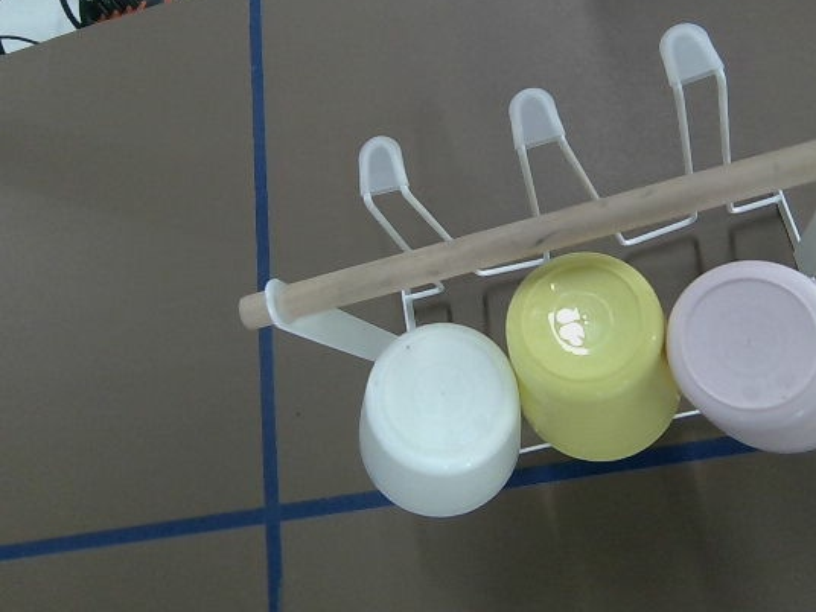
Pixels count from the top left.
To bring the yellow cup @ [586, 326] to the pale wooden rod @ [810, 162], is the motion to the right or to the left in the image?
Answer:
Right
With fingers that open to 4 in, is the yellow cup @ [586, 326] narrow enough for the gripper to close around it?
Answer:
Yep
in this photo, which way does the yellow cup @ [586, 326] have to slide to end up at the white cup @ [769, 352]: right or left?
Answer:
Right
